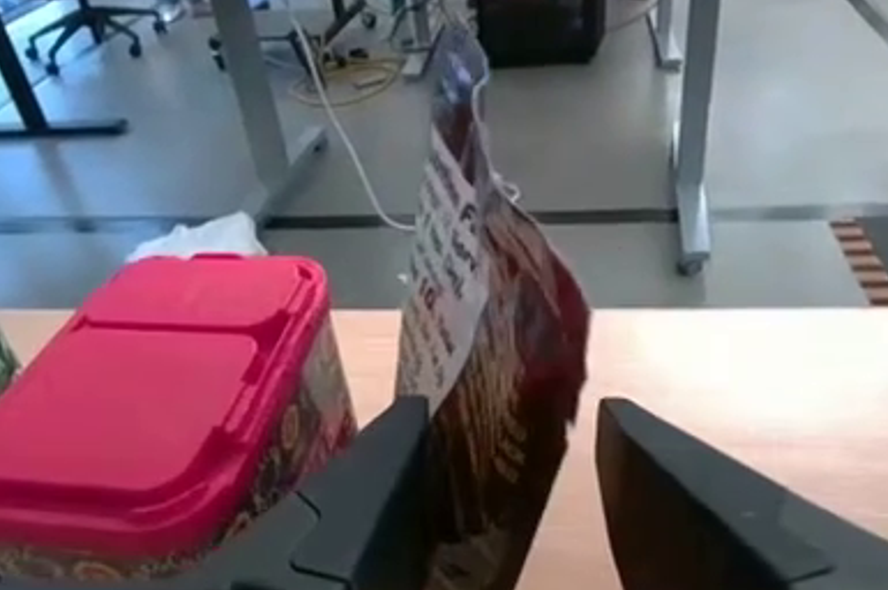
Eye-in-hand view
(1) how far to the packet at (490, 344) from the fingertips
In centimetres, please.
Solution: 1.6 cm
